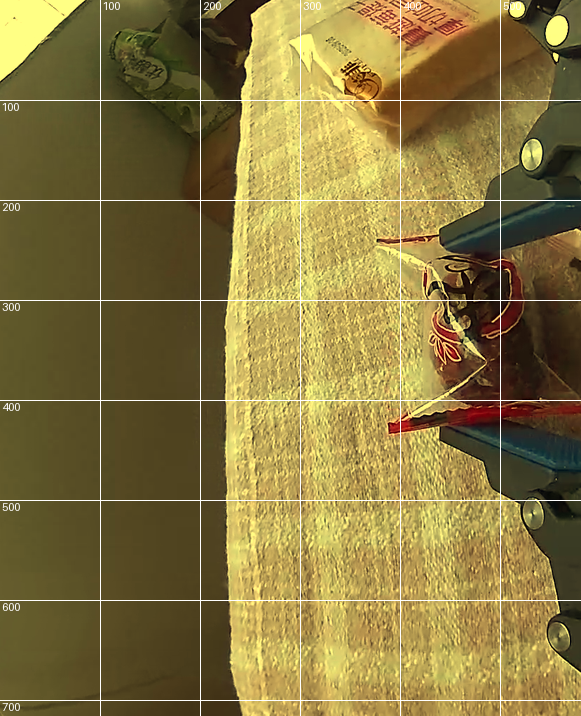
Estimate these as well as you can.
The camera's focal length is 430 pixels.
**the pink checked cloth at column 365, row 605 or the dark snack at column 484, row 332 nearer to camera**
The dark snack

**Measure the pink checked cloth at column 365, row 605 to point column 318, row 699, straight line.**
44 mm

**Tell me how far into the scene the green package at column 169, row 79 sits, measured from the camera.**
702 mm

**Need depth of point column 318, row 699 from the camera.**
117 mm

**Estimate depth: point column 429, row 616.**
109 mm

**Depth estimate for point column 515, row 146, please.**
139 mm

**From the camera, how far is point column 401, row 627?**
112 mm

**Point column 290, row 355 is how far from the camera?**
173 mm

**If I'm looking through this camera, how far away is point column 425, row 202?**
157 mm

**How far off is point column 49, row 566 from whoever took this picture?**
389 mm

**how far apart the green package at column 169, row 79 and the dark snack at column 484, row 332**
862 mm

